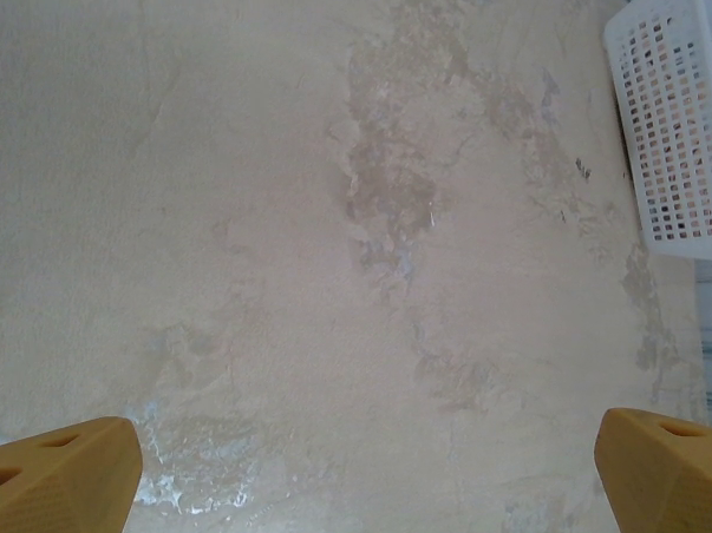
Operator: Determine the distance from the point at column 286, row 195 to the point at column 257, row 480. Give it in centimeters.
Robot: 14.7 centimeters
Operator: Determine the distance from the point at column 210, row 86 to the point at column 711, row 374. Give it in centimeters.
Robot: 79.1 centimeters
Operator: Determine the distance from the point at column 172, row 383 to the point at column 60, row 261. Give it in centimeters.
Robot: 6.9 centimeters
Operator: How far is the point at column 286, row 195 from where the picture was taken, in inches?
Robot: 9.9 inches
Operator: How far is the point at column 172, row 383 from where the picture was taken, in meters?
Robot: 0.206 meters
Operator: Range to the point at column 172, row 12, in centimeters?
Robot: 22.4 centimeters
